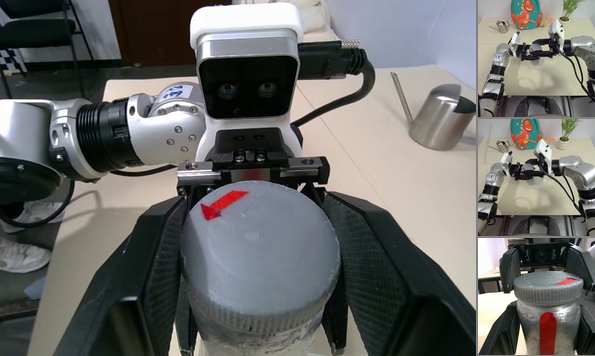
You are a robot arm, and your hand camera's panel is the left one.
For the lid at (260,251), the width is 4.4 centimetres.
The lid at (260,251) sits 8.0 centimetres from the camera.
